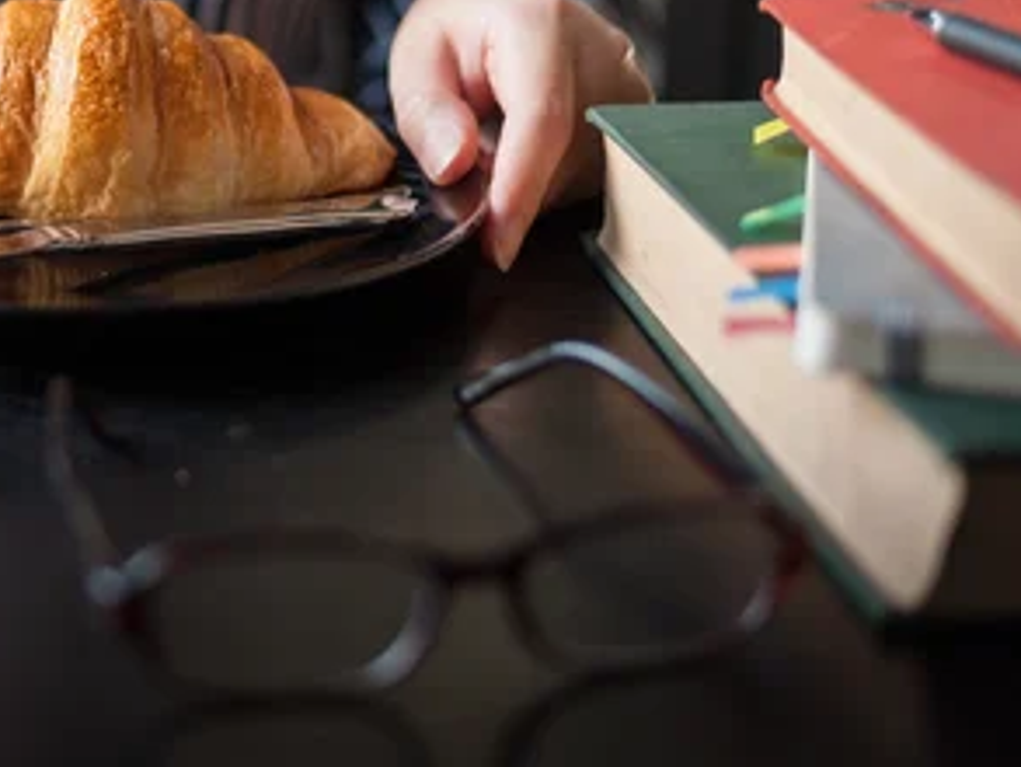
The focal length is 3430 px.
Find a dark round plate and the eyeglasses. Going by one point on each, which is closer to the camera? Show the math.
Dark round plate: at (120, 266), depth ≈ 82.7 cm
Eyeglasses: at (409, 587), depth ≈ 67.9 cm
Comparison: 67.9 < 82.7
Closer to the camera: eyeglasses
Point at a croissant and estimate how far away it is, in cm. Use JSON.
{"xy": [74, 120], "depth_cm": 87.2}
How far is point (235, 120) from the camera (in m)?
0.897
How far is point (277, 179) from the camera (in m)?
0.893
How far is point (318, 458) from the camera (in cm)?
74.8
